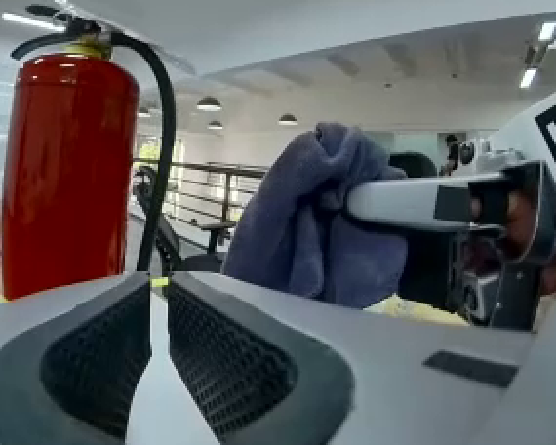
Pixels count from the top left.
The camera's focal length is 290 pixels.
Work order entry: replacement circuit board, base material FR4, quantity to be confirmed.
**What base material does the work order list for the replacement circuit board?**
FR4

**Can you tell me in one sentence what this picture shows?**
A wrist or gripper camera looks out over a bright indoor space with a railing and hanging lamps, with a red fire extinguisher on the left and a bluish-purple cloth held by a light-coloured arm-like part in the middle.

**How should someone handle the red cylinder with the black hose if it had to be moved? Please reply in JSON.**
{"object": "fire extinguisher", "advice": ["keep it upright", "lift it by the carrying handle and support the base", "avoid squeezing the lever", "do not pull on the hose", "do not drop it"]}

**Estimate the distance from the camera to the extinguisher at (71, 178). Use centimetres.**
20.6 cm.

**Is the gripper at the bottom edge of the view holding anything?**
Nothing that can be seen.

